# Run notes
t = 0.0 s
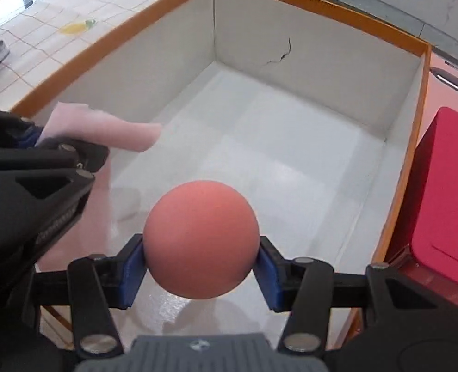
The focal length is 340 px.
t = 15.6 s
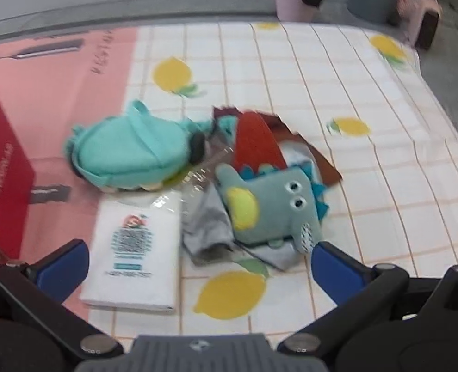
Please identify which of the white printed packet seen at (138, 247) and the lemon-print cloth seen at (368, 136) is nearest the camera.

The white printed packet

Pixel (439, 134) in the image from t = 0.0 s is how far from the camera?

0.172 m

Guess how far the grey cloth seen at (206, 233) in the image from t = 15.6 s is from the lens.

0.256 m

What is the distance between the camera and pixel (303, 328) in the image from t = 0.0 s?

0.065 m

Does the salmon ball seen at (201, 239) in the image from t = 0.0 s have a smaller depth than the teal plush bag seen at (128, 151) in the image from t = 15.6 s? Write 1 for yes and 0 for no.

1

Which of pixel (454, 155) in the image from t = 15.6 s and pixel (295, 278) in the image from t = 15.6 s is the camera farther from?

Pixel (454, 155) in the image from t = 15.6 s

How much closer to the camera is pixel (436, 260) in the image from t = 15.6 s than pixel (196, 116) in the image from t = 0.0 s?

0.060 m

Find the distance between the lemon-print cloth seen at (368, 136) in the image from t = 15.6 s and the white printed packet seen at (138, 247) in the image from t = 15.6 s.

0.254 m

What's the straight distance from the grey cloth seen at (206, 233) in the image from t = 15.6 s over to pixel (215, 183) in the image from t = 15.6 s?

0.041 m

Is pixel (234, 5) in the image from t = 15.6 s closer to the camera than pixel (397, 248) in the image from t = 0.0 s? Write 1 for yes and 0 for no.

0

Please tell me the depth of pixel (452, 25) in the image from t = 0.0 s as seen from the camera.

1.185 m

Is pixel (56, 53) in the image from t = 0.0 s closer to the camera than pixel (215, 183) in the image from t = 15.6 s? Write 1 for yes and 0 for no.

0

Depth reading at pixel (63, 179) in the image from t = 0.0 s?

0.103 m

